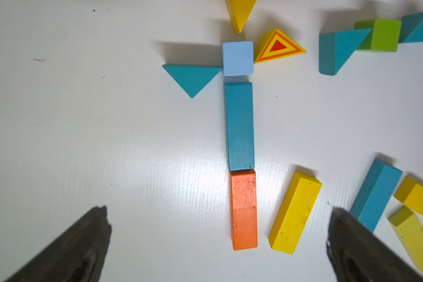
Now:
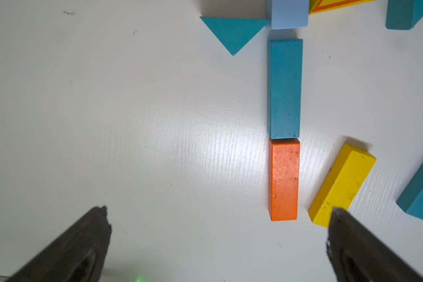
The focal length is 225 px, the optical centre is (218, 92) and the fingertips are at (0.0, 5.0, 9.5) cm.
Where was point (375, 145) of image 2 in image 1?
[320, 172]
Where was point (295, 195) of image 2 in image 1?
[255, 222]
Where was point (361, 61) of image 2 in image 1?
[302, 100]
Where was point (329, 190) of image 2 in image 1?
[284, 215]
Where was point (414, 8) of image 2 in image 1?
[335, 59]
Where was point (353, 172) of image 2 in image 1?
[303, 198]
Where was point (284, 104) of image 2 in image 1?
[239, 139]
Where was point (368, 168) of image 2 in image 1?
[315, 193]
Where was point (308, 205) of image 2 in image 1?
[267, 232]
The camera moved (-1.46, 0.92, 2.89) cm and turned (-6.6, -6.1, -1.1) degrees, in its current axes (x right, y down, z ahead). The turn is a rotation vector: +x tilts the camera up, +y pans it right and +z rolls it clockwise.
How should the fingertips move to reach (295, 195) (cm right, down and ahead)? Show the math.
Same point in image 1: (255, 222)
Lens distortion: small
Without the rotation = (255, 222) rotated by (6.6, 6.1, 1.1) degrees = (275, 193)
Disparity in x = 275 - 295 = -20 px
Pixels from centre = 275 - 218 = 57 px
Depth = (focal length * move right - pixels from centre * move ahead) / disparity = (225 * (-1.46) - 57 * 2.89) / (-20) = (-328.5 - 164.73) / (-20) = -493.23 / (-20) = 24.7 cm
Right of the camera: about 8.4 cm
Down from the camera: about 10.5 cm
Offset = (right, down, depth) - fingertips = (8.4, 10.5, 24.7) - (0.0, 5.0, 9.5) = (8.4, 5.5, 15.2) cm
Between the fingers? no
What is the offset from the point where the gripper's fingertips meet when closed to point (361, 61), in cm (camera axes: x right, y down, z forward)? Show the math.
Same point in image 1: (302, 100)
Lens distortion: small
Without the rotation = (302, 100) rotated by (6.6, 6.1, 1.1) degrees = (331, 76)
Disparity in x = 331 - 361 = -30 px
Pixels from centre = 331 - 218 = 113 px
Depth = (focal length * move right - pixels from centre * move ahead) / disparity = (225 * (-1.46) - 113 * 2.89) / (-30) = (-328.5 - 326.57) / (-30) = -655.07 / (-30) = 21.8 cm
Right of the camera: about 13.8 cm
Down from the camera: about -2.8 cm
Offset = (right, down, depth) - fingertips = (13.8, -2.8, 21.8) - (0.0, 5.0, 9.5) = (13.8, -7.8, 12.3) cm
Between the fingers? no
